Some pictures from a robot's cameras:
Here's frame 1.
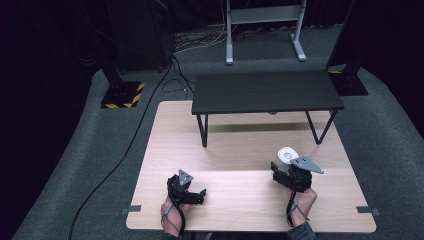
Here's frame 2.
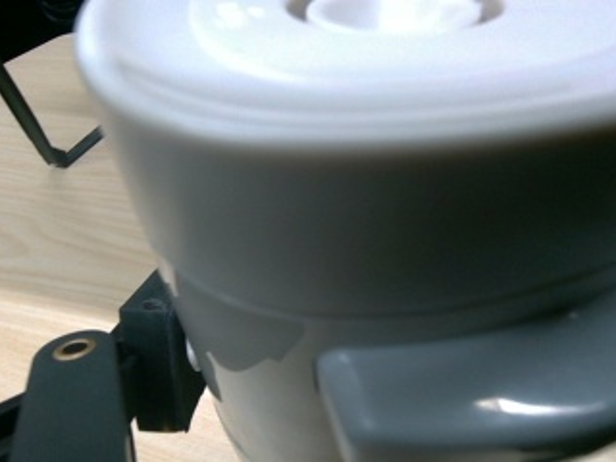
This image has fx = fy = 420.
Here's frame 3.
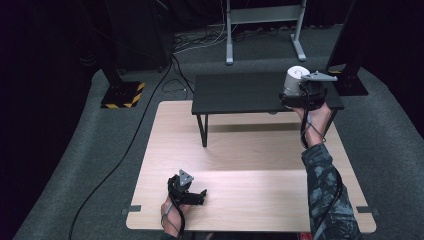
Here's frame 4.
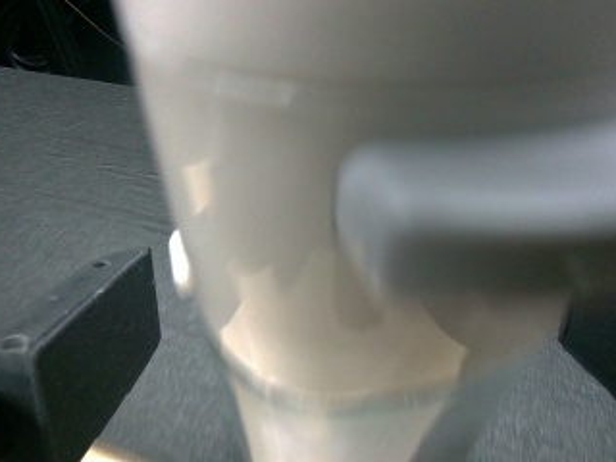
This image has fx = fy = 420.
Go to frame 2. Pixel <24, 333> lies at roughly 21.2 cm from the camera.
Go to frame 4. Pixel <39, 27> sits 112.3 cm from the camera.
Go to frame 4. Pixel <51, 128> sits 30.2 cm from the camera.
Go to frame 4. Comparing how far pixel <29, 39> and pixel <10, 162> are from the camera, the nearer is pixel <10, 162>.
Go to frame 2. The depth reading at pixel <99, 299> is 22.3 cm.
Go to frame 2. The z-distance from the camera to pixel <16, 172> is 32.3 cm.
